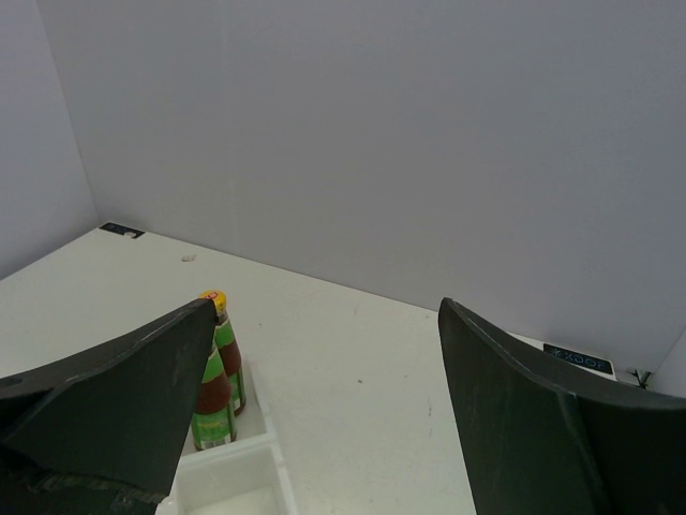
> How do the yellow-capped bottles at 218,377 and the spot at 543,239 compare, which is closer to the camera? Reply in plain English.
That would be the yellow-capped bottles at 218,377.
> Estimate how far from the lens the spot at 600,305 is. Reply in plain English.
Its depth is about 684 mm.
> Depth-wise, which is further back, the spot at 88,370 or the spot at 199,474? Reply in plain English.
The spot at 199,474 sits farther back.
